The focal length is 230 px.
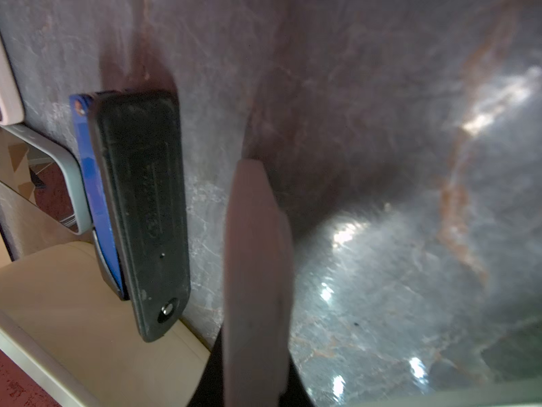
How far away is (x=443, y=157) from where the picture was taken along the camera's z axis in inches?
3.16

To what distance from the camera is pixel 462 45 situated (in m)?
0.066

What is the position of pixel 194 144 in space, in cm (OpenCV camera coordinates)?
(-3.8, -2.7, 10.8)

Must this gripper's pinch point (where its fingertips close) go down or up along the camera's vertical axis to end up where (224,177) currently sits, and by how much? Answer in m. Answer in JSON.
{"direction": "up", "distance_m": 0.061}

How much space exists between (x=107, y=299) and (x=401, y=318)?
0.205m

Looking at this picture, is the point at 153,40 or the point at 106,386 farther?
the point at 106,386

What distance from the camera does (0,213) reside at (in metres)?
0.260

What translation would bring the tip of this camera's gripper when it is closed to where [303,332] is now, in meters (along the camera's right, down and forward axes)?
(0.029, 0.028, 0.055)

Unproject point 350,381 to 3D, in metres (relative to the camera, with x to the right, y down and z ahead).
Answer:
(0.051, 0.109, 0.159)

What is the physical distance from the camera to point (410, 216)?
0.093 m

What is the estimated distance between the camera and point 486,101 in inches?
2.77

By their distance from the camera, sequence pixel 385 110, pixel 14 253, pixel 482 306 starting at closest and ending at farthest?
pixel 385 110 < pixel 482 306 < pixel 14 253

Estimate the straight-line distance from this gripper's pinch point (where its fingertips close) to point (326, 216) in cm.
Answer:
5.6

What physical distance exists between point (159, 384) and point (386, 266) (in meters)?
0.166

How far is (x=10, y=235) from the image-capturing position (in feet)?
0.940

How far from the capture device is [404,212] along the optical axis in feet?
0.306

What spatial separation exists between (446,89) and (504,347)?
106mm

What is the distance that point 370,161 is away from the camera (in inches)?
3.46

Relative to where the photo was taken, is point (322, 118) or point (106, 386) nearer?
point (322, 118)

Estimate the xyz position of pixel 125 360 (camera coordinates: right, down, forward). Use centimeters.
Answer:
(-10.5, 10.5, 15.5)

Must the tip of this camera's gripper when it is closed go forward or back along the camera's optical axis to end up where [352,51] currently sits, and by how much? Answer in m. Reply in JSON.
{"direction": "back", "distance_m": 0.022}

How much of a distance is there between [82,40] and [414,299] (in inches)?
7.68

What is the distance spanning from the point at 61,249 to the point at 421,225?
10.04 inches

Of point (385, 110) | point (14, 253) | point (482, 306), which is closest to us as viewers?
point (385, 110)

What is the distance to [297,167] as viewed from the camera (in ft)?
0.321

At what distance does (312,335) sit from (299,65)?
0.464ft

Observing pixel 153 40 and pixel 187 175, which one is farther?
pixel 187 175
